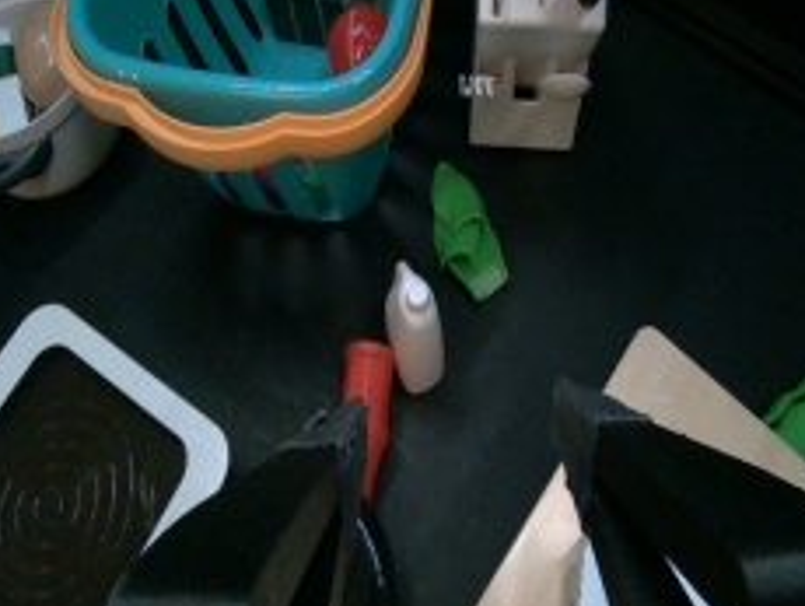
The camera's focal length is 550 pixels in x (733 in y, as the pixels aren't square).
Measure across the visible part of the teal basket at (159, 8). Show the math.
Physical size ~ 19.1 cm
Edge pixels: (64, 19), (418, 19)
Size in pixels = 418 - 64 = 354 px
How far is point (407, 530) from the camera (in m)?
0.328
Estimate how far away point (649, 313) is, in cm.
37.4
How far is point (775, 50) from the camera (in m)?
0.447
